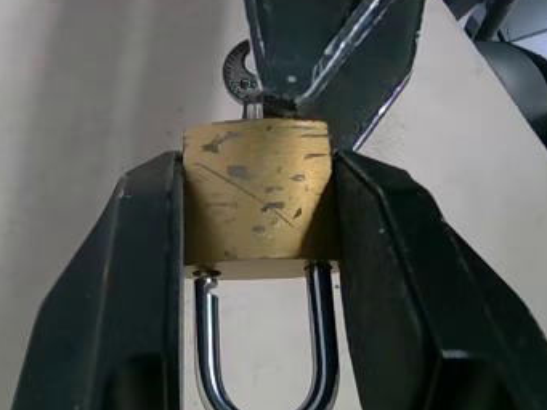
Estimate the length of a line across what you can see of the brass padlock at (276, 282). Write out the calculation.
True size ≈ 1.9 cm
Opposite edges: (196, 284), (331, 282)
Size in pixels = sqrt((331 - 196)^2 + (284 - 282)^2) = 135 px
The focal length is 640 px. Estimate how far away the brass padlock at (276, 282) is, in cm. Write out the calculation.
Distance from the camera = focal length * true size / size in pixels = 640 * 1.9 / 135 = 9.0 cm
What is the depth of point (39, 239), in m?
0.173
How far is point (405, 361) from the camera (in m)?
0.064
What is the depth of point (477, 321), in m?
0.061
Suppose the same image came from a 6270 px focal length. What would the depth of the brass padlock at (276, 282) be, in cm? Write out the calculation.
Distance from the camera = focal length * true size / size in pixels = 6270 * 1.9 / 135 = 88.2 cm
